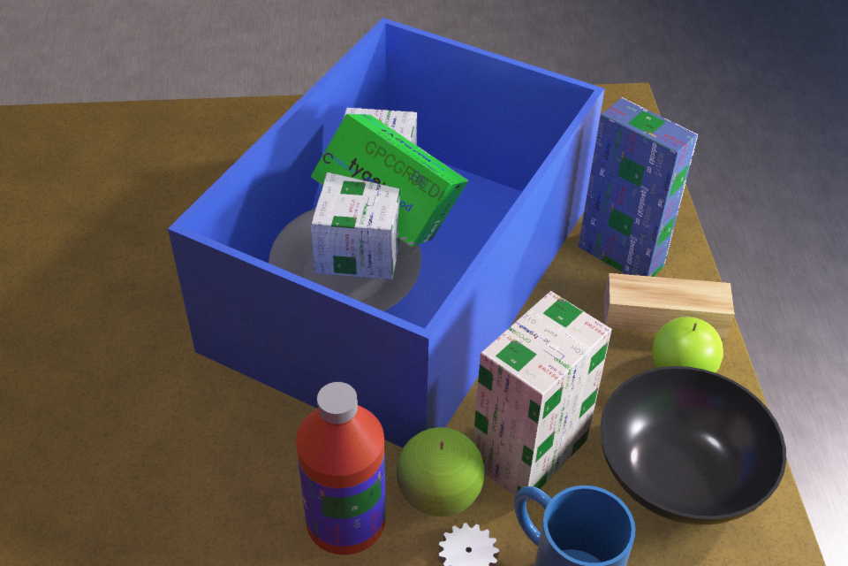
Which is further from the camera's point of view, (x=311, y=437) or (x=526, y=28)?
(x=526, y=28)

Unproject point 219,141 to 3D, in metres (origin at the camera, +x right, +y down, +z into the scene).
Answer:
(-0.246, -0.171, 1.286)

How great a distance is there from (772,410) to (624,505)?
1052 millimetres

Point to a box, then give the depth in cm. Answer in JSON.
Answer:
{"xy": [635, 188], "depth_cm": 106.3}

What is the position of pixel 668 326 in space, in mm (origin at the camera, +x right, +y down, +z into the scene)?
(234, 42, 1025)

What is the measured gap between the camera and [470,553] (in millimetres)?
905

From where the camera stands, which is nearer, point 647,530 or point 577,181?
point 647,530

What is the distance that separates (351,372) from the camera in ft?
3.106

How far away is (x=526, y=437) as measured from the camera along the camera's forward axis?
2.902ft

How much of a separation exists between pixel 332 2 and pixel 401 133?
5.429ft

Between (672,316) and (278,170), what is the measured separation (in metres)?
0.420

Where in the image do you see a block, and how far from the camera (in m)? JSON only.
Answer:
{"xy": [665, 302], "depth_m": 1.067}

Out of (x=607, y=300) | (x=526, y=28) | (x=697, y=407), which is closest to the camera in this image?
(x=697, y=407)

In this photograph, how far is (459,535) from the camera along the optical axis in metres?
0.916

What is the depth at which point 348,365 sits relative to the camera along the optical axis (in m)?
0.941

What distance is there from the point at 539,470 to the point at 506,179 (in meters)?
0.411

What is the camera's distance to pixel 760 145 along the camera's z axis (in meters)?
2.272

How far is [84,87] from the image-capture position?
2373 mm

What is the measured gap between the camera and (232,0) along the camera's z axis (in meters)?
2.622
